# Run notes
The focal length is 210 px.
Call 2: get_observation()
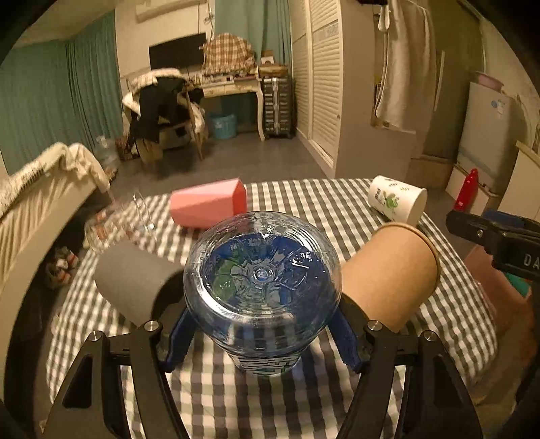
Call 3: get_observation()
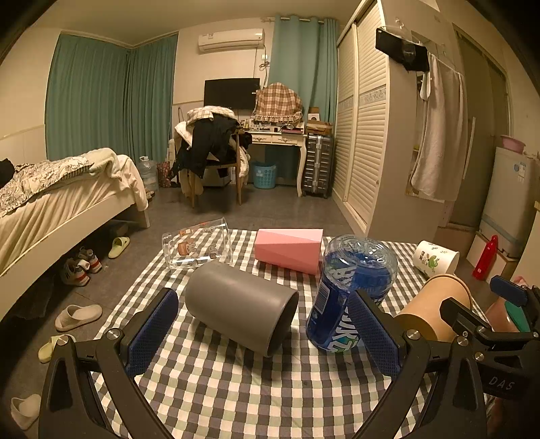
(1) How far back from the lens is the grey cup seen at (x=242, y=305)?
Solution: 168 millimetres
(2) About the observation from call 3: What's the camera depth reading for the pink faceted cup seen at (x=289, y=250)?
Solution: 290 millimetres
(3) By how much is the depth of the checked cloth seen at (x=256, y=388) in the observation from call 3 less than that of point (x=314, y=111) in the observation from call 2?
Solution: 1465 millimetres
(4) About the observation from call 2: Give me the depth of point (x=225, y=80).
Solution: 1738 millimetres
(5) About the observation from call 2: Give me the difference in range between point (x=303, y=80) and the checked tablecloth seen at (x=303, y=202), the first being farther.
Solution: 1330 millimetres
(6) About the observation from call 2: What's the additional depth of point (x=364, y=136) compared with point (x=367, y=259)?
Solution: 919 millimetres
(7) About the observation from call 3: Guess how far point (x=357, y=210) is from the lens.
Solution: 1641 millimetres
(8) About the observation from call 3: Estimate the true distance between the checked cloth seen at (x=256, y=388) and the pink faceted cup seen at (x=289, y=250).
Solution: 188 millimetres
